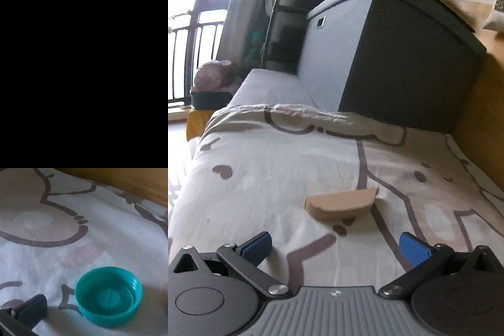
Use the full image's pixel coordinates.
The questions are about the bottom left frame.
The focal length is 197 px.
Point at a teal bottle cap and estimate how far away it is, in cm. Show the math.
Position in the image: (109, 296)
Edge pixels: (75, 287), (139, 305)
Span in the image = sqrt((139 - 75)^2 + (305 - 287)^2) = 66 px
True span ≈ 4.9 cm
Distance from the camera = focal length * true span / span in the image = 197 * 4.9 / 66 = 14.6 cm
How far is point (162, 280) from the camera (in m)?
0.167
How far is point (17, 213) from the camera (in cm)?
27.2
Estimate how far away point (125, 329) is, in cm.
13.2
